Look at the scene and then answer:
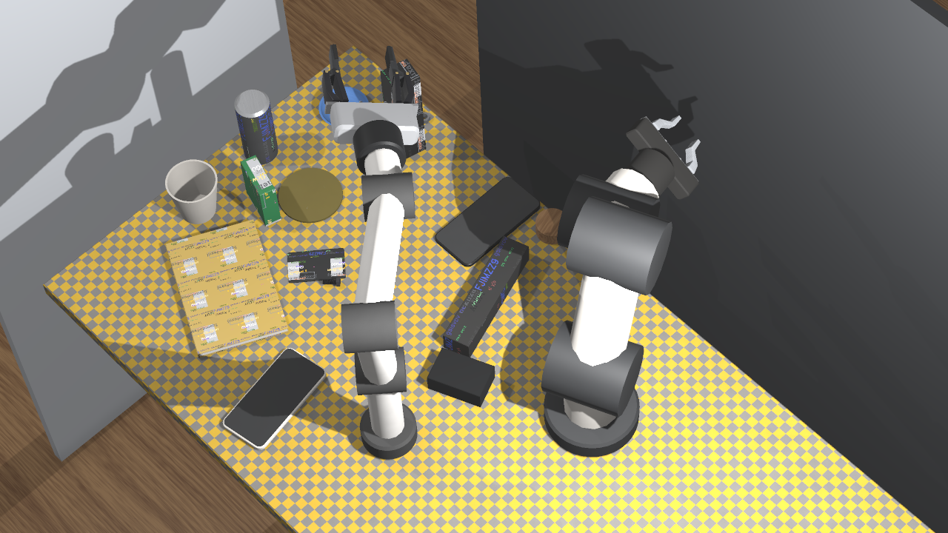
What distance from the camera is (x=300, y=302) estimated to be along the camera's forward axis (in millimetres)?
3393

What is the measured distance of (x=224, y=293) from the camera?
3392 millimetres

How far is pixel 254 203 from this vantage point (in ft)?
11.38

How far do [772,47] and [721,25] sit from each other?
0.10 meters

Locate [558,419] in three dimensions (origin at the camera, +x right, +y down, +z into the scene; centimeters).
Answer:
(12.0, 21.7, 323.7)

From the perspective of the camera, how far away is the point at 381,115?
10.189ft

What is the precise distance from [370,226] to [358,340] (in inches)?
7.66

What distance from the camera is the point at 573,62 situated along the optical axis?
3734mm

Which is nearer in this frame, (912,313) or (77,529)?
(912,313)

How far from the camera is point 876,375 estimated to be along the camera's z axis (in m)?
3.62

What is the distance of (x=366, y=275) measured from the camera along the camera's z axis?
2.88 metres

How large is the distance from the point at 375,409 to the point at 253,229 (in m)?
0.43

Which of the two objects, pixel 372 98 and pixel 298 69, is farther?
pixel 298 69

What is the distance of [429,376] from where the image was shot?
3.28 m

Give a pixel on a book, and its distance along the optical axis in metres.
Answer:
(227, 289), 3.396 metres

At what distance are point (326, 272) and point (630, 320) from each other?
547 mm

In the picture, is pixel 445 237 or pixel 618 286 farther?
pixel 445 237

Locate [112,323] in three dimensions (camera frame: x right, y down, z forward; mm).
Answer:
(-536, 84, 3384)
